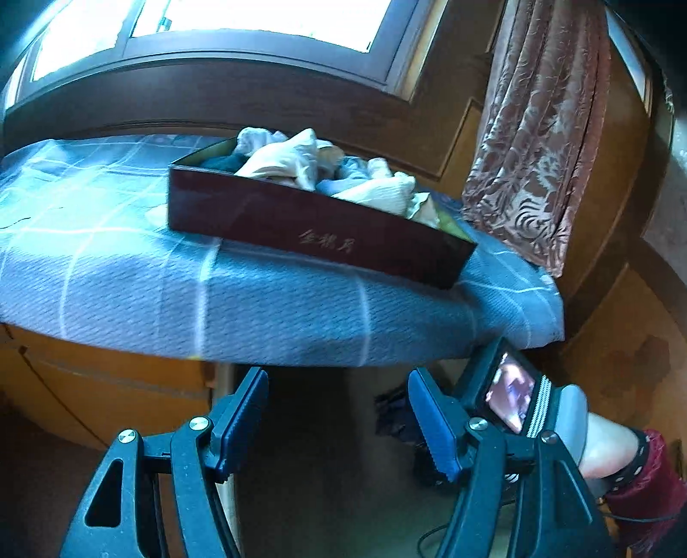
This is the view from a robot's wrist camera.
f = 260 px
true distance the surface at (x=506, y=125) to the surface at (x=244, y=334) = 23.0 inches
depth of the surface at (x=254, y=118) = 16.4 inches
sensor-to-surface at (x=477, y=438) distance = 2.5 inches
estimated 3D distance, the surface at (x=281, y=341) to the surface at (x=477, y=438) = 4.5 inches
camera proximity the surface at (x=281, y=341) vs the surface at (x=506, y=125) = the surface at (x=281, y=341)
